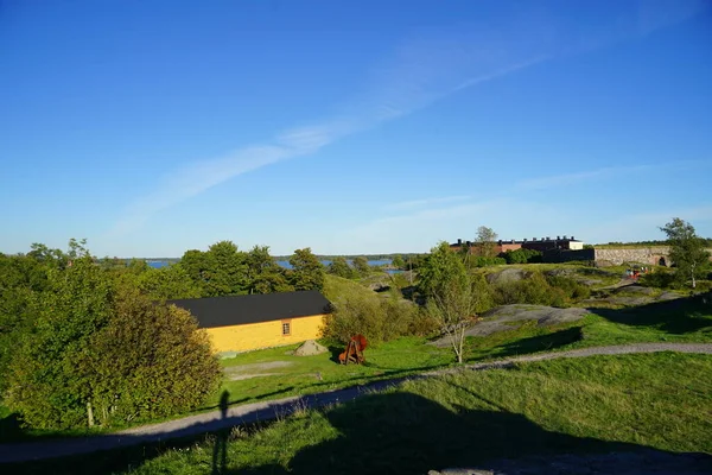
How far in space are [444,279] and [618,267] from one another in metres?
36.7

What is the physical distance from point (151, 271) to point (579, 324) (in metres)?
49.2

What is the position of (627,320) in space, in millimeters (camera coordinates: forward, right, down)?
(31203, 19448, 5915)

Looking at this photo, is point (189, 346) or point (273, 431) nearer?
point (273, 431)

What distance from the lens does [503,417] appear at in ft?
37.5

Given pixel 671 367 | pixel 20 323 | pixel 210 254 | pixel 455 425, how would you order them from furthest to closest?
pixel 210 254 → pixel 20 323 → pixel 671 367 → pixel 455 425

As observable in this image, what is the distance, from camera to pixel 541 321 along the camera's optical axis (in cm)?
3475

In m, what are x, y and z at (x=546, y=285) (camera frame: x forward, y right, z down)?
(50.53, 22.12, 5.58)

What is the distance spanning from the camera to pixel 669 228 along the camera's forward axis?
47656 millimetres

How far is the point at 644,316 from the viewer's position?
32.0m

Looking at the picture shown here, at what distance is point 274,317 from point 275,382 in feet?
57.0

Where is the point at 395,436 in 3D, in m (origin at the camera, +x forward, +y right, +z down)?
(10.16, 0.93, 4.64)

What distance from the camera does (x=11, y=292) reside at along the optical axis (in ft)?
121

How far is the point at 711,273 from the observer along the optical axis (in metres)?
54.5

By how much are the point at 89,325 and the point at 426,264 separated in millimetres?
37886

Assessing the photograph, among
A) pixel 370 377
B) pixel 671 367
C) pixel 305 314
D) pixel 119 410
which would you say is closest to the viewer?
pixel 671 367

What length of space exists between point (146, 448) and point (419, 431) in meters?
9.38

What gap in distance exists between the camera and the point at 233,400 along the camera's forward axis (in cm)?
2255

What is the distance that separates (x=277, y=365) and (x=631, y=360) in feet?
79.5

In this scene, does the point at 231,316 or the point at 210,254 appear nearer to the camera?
the point at 231,316

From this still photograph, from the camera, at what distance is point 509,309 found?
140 ft

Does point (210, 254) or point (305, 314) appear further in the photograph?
point (210, 254)

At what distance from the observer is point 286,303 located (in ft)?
150
